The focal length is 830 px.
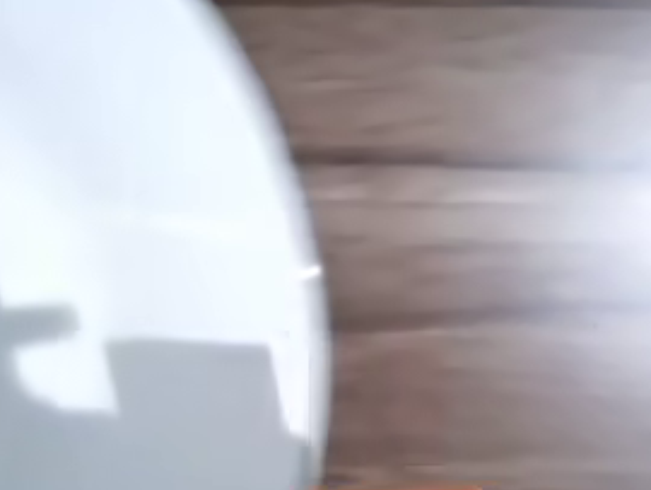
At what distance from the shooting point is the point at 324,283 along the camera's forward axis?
5.60 inches

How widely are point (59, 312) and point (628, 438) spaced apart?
99mm

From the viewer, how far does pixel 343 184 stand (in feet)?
0.467

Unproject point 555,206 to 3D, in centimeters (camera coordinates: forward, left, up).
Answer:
(14.1, -3.9, 0.7)

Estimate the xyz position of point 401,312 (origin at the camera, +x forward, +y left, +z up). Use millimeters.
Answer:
(142, -13, -12)

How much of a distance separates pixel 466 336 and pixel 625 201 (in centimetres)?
3.5

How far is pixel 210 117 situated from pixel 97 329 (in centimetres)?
4.1

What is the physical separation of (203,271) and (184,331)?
11 millimetres

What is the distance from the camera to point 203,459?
5.23 inches

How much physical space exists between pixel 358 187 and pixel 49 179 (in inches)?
1.94

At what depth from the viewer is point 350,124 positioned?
143 millimetres

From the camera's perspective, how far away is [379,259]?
5.59 inches

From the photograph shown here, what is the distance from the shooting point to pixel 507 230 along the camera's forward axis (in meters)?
0.142

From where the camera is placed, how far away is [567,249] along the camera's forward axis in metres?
0.141

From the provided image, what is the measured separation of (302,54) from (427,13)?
22 mm

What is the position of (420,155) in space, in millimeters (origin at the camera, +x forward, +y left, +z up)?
(142, -16, 15)

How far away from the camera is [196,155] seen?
12.8 centimetres

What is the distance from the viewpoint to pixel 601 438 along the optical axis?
0.460 ft
